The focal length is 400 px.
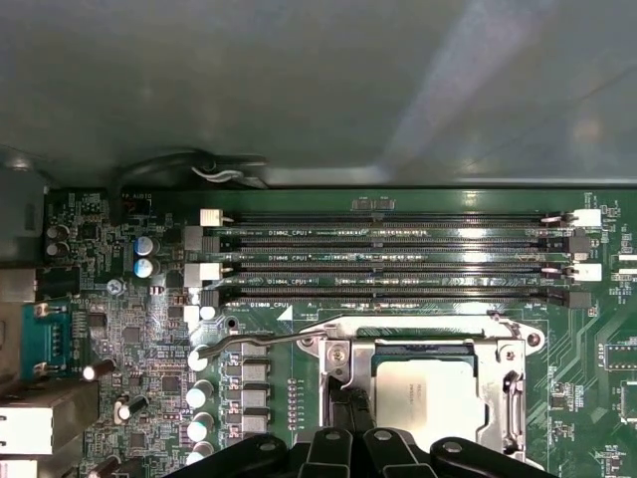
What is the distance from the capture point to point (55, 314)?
0.16 meters

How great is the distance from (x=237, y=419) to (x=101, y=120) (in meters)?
0.13

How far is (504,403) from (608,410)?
0.05 m

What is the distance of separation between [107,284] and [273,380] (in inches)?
3.18

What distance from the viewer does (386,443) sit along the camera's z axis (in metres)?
0.10

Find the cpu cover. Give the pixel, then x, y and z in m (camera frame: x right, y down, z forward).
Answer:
(492,394), at (0.070, 0.060, 0.156)

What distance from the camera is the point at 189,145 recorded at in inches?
4.72

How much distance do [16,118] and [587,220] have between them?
18.1 centimetres

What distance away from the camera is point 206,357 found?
16.2 centimetres

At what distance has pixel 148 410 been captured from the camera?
0.546ft

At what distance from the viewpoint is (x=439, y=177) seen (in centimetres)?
15.2

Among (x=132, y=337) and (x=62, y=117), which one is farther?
(x=132, y=337)

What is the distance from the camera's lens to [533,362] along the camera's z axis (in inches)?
6.42

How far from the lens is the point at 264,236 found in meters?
0.16

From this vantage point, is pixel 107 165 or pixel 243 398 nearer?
pixel 107 165

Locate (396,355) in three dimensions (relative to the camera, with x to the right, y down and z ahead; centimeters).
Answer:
(3.2, 4.4, 15.8)

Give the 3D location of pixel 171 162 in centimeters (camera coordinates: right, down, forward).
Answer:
(-4.7, -2.6, 12.6)

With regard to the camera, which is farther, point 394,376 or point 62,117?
point 394,376
